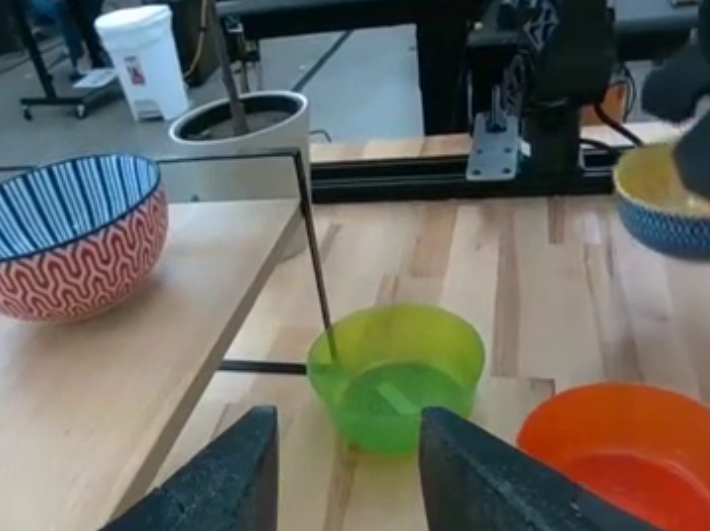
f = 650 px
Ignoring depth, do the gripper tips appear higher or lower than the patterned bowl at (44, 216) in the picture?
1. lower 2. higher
1
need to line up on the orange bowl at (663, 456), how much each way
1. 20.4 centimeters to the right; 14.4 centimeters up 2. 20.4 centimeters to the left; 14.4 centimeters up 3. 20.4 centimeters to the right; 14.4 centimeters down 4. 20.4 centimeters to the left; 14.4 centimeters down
3
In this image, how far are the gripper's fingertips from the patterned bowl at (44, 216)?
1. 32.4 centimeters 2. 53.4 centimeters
1
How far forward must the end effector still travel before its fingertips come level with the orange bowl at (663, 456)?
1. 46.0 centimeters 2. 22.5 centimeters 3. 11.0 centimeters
2
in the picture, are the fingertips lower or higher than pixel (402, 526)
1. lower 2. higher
2
